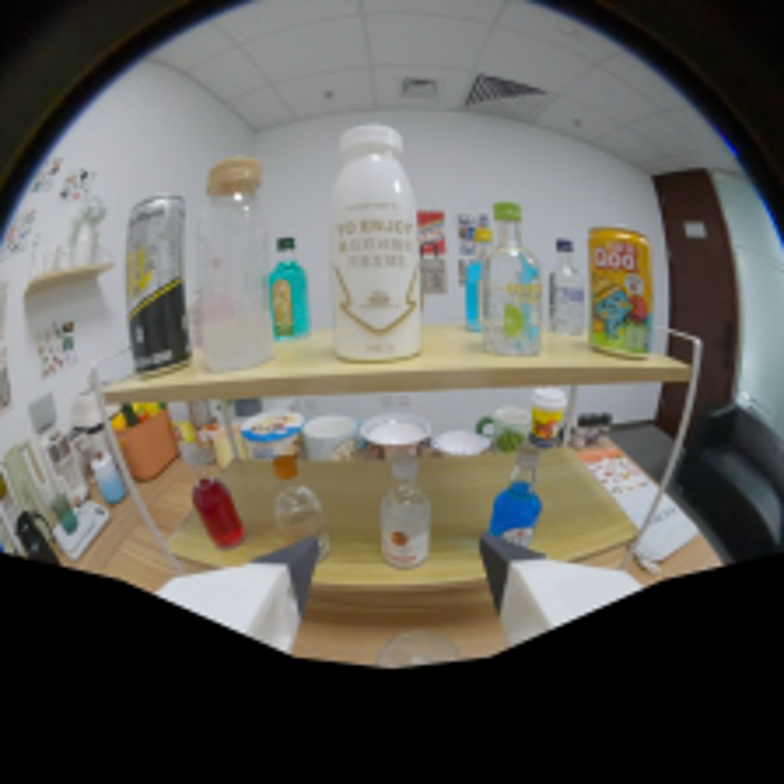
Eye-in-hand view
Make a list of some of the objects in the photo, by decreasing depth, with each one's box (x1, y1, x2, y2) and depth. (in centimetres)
1. white bowl: [434, 430, 490, 455]; 68.0 cm
2. white bowl: [360, 413, 430, 448]; 67.6 cm
3. white mug: [301, 416, 357, 462]; 59.4 cm
4. orange basket: [116, 410, 178, 480]; 55.6 cm
5. clear glass bottle: [270, 238, 312, 340]; 25.6 cm
6. clear glass bottle: [466, 228, 494, 332]; 24.6 cm
7. clear glass bottle: [550, 238, 584, 336]; 24.2 cm
8. red liquid bottle: [192, 476, 245, 546]; 21.8 cm
9. clear glass bottle: [273, 455, 329, 560]; 21.0 cm
10. blue liquid bottle: [490, 444, 542, 546]; 20.5 cm
11. clear glass bottle: [382, 455, 430, 567]; 20.4 cm
12. clear glass bottle: [483, 203, 542, 357]; 16.1 cm
13. frosted bottle: [196, 158, 273, 371]; 16.1 cm
14. black drink can: [126, 196, 192, 374]; 16.1 cm
15. yellow drink can: [588, 228, 654, 357]; 15.6 cm
16. frosted bottle: [332, 126, 420, 360]; 15.1 cm

